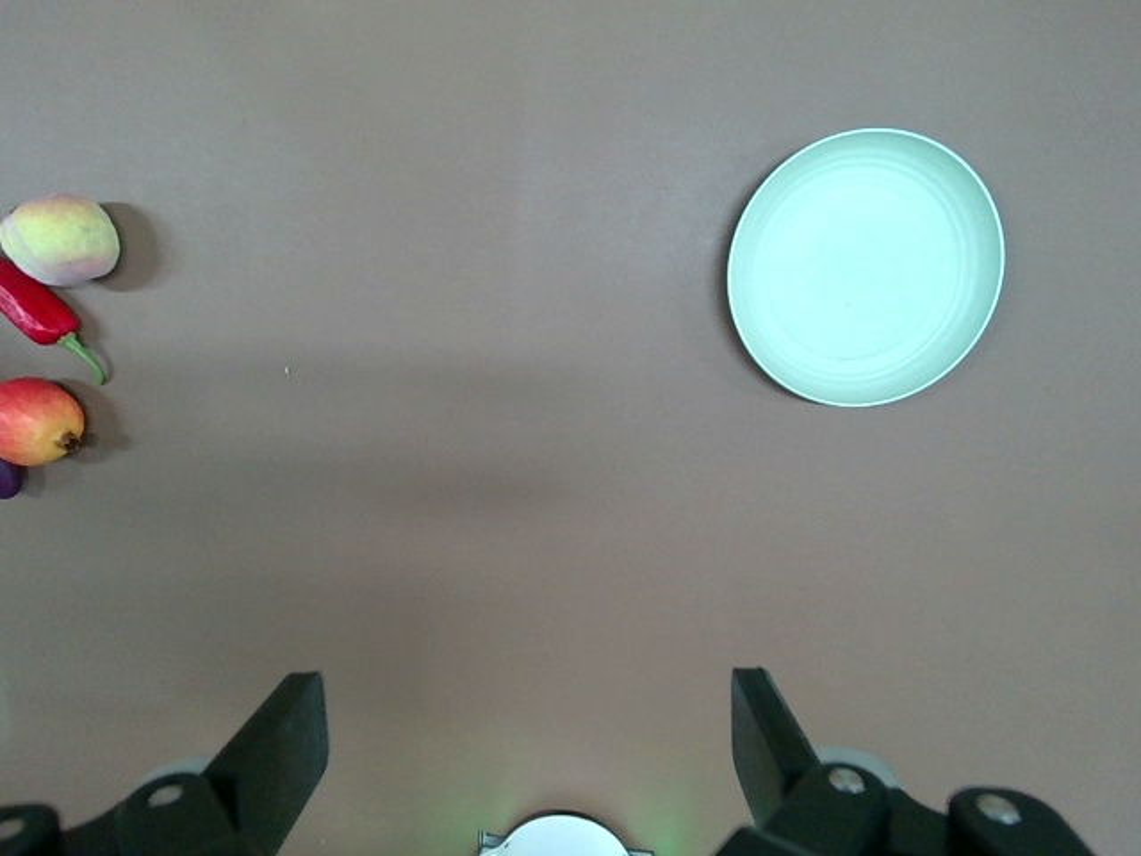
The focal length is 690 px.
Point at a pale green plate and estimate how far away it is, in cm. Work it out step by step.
Pixel: (869, 257)
Edge pixels: (865, 129), (865, 405)
Apparent size = 405 − 129 = 276 px
Real size ≈ 22.8 cm
Distance = focal length × real size / apparent size = 690 × 22.8 / 276 = 57.0 cm
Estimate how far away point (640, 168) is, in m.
0.582
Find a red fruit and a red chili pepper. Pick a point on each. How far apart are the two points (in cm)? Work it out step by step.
Red fruit: at (41, 418), depth ≈ 60.7 cm
Red chili pepper: at (32, 307), depth ≈ 60.5 cm
Offset in the image plane ≈ 9.8 cm
Depth offset = 60.7 − 60.5 = 0.2 cm
Total distance = √(offset in the image plane² + depth offset²) = √(9.8² + 0.2²) = 9.8 cm
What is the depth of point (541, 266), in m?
0.605
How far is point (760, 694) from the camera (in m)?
0.133
